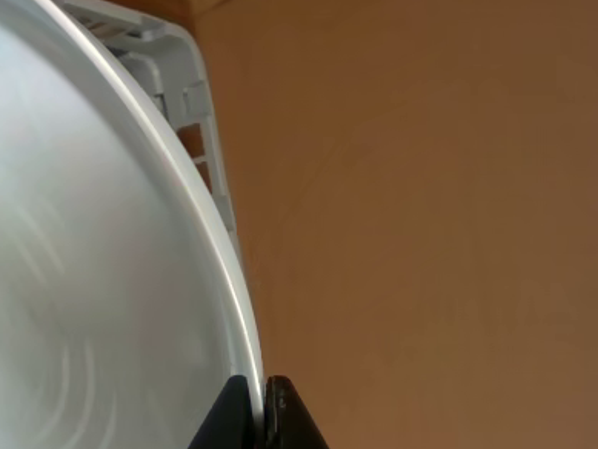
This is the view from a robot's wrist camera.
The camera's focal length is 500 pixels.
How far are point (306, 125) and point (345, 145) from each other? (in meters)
approximately 0.047 meters
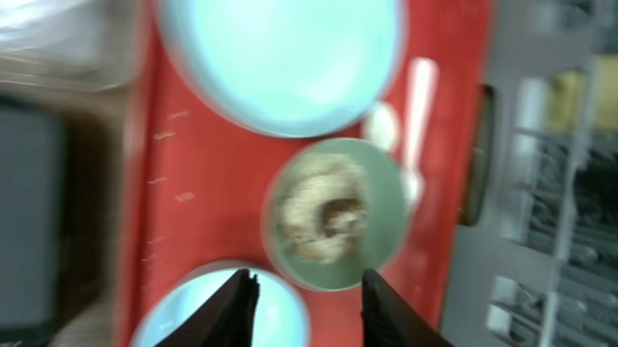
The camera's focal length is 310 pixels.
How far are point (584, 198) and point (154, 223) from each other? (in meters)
approximately 0.339 meters
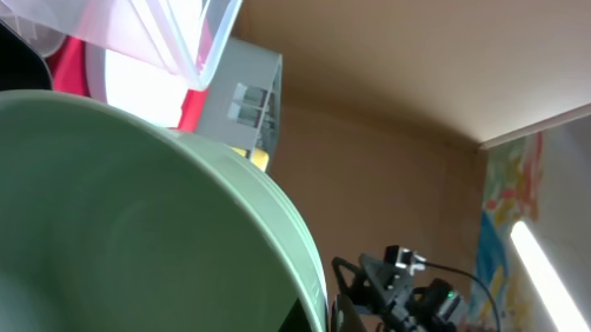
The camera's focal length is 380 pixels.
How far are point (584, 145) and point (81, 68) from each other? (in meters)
approximately 1.602 meters
